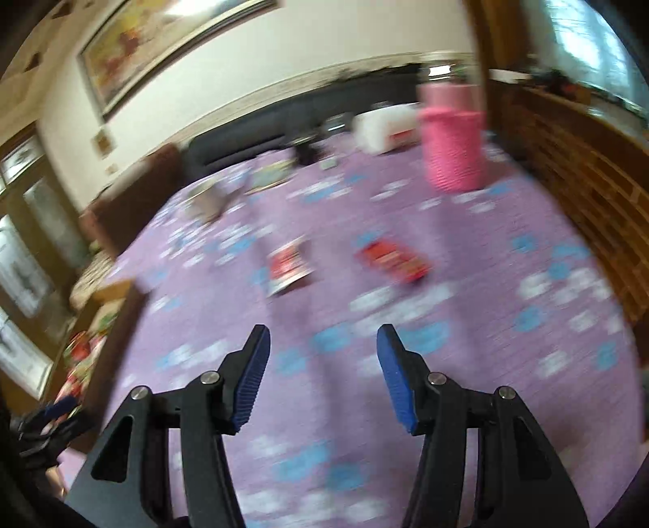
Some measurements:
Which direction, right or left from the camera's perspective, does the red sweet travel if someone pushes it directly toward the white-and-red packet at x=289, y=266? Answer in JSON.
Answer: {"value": "left"}
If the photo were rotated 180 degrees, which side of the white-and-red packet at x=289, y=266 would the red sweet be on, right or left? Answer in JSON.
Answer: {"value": "left"}
